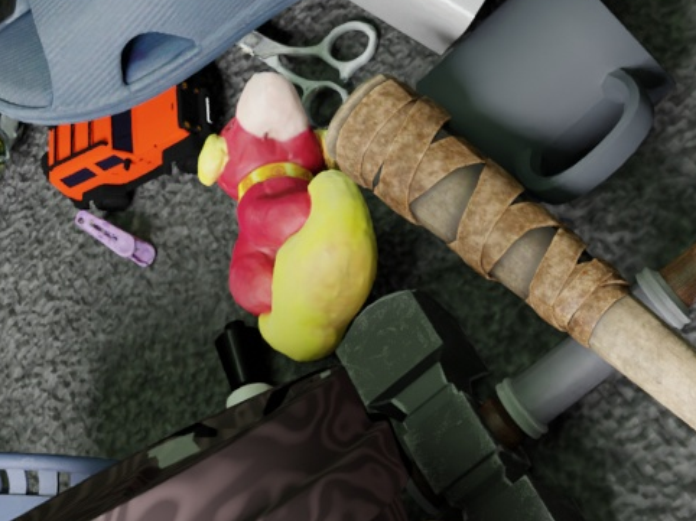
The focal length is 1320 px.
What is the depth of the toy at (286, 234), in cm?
60.6
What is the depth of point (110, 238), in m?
0.697
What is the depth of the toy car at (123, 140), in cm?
70.2
